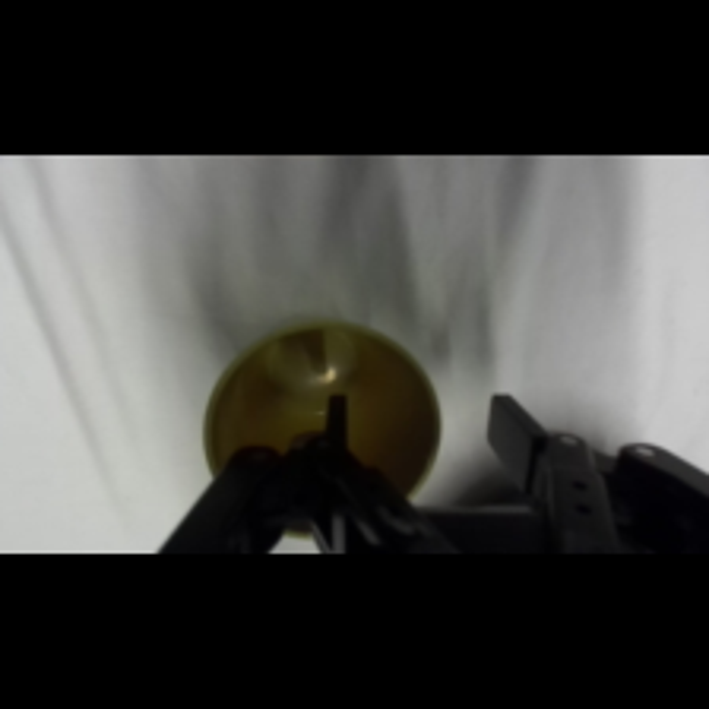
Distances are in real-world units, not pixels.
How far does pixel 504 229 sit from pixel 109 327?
0.201 m

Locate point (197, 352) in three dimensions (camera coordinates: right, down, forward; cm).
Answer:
(-7.9, -0.3, 19.2)

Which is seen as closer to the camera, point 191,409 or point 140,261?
point 140,261

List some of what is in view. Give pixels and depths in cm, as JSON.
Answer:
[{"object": "cup", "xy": [302, 397], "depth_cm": 18.4}]

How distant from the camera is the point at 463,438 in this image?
222mm

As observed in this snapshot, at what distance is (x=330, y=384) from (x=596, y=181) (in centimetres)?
16.9

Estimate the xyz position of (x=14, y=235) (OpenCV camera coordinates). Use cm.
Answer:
(-15.2, -5.5, 17.0)

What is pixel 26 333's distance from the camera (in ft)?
0.594

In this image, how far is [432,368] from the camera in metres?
0.209

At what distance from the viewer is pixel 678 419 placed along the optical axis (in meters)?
0.236

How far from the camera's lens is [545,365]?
0.216 metres

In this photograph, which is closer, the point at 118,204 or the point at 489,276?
the point at 118,204

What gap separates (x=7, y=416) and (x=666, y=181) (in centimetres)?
35.4

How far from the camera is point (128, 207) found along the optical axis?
0.566 feet

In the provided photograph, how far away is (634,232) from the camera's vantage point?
0.203m

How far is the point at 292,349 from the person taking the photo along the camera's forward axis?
0.183 metres

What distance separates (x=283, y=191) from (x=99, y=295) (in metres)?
0.100

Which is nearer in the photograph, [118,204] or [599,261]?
[118,204]
